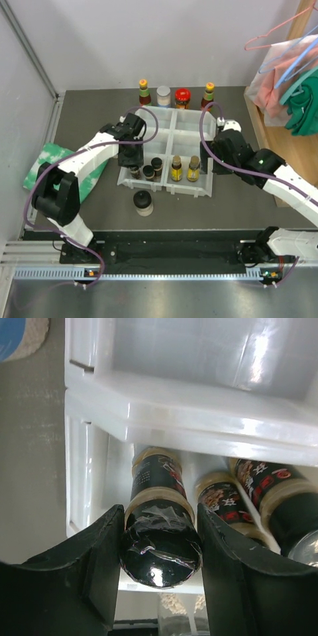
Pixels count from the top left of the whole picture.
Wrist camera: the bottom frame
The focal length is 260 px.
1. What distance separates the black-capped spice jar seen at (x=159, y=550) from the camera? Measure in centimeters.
11.8 cm
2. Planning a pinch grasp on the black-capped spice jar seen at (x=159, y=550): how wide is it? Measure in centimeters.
3.7 cm
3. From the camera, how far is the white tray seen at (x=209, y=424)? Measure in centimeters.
12.3 cm
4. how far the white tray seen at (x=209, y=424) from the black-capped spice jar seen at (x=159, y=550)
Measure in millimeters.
63 mm
